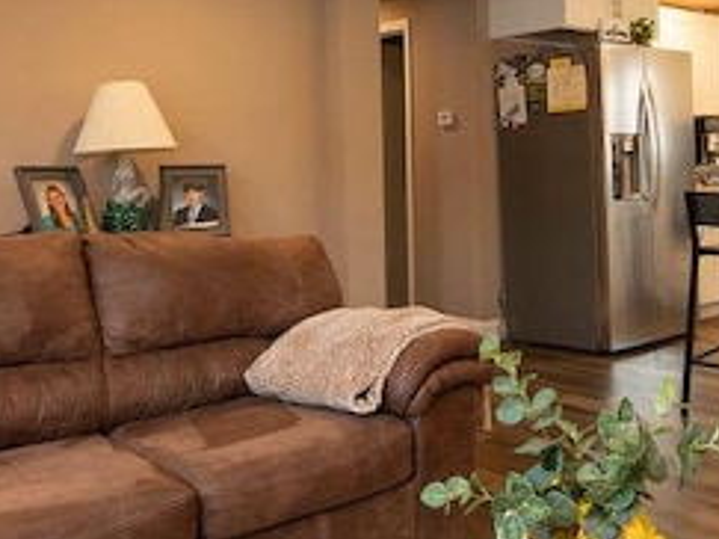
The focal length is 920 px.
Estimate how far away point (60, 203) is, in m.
3.773
